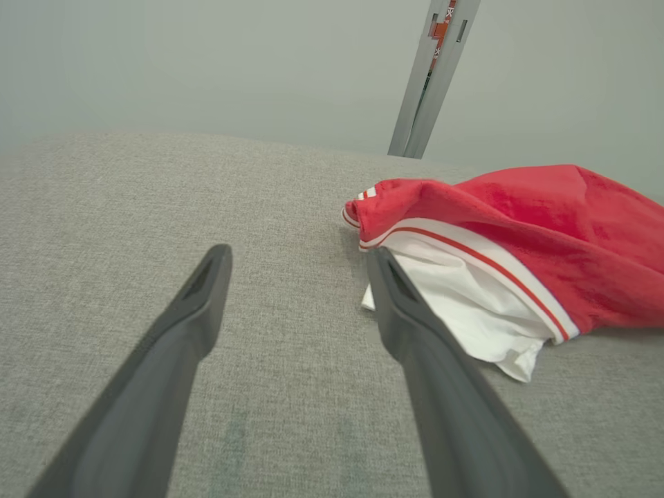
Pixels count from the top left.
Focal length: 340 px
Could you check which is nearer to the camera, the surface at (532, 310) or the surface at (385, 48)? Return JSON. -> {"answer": "surface at (532, 310)"}
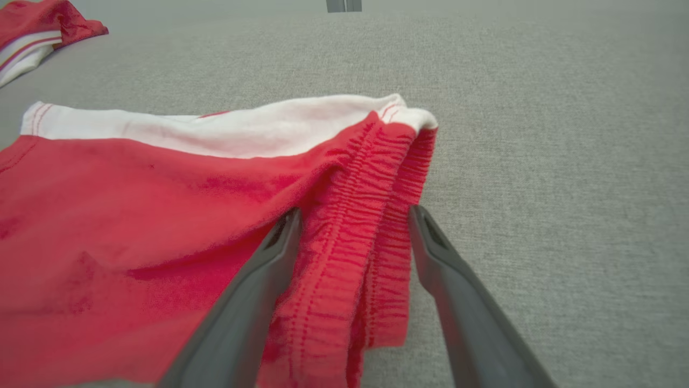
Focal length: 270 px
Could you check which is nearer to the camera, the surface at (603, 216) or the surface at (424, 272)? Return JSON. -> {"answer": "surface at (424, 272)"}
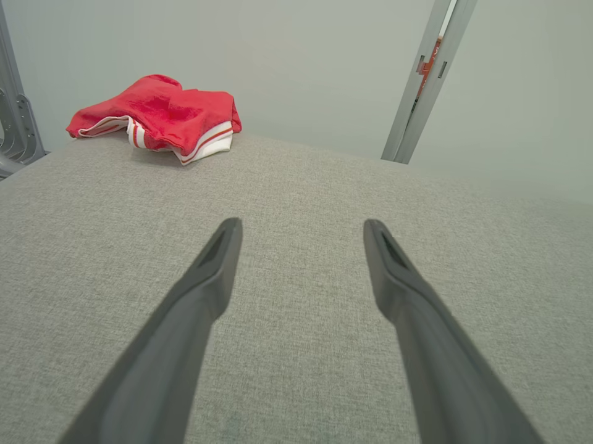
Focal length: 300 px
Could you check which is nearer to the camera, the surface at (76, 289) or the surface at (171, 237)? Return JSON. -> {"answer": "surface at (76, 289)"}
